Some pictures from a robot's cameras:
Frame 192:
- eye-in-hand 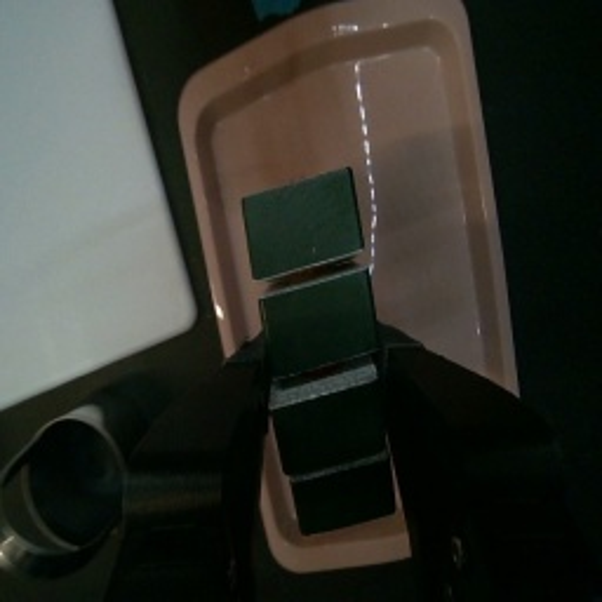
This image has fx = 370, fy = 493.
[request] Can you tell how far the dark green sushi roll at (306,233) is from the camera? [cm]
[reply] roughly 10.3 cm
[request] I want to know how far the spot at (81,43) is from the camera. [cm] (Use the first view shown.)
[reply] roughly 19.4 cm
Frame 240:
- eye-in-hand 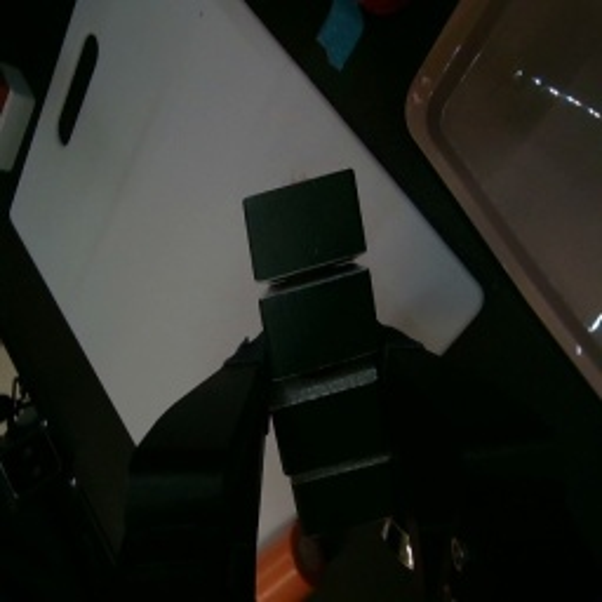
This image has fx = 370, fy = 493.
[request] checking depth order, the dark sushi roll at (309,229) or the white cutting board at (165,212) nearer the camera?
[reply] the dark sushi roll
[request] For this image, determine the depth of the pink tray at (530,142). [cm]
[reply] roughly 19.3 cm
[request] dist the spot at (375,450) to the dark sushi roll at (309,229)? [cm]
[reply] roughly 5.2 cm
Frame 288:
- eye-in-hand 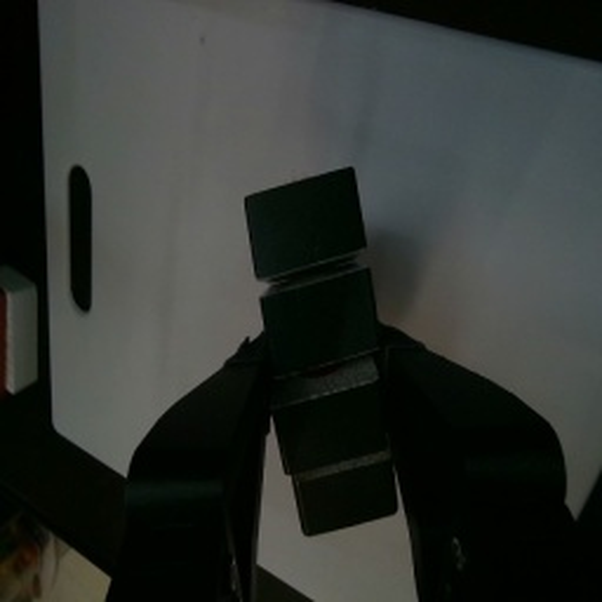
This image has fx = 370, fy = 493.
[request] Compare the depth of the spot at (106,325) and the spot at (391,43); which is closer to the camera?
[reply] the spot at (391,43)
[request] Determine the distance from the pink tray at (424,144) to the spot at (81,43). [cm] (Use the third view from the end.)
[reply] roughly 18.7 cm
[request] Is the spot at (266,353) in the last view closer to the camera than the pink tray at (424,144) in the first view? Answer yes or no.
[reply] yes
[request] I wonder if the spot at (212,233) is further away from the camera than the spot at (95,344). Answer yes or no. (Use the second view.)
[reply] no
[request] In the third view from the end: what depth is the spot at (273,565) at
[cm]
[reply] roughly 22.5 cm
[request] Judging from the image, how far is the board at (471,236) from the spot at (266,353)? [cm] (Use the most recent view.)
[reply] roughly 11.7 cm
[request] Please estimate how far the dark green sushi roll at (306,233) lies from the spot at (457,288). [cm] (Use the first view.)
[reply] roughly 13.1 cm
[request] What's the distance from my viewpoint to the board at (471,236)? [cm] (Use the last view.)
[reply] roughly 17.9 cm
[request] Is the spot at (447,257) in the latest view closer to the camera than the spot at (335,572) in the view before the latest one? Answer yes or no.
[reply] yes
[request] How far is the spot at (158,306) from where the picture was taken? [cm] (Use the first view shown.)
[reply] roughly 20.9 cm
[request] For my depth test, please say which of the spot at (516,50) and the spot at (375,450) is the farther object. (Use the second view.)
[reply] the spot at (516,50)
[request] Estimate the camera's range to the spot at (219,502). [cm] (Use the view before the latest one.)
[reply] roughly 7.0 cm
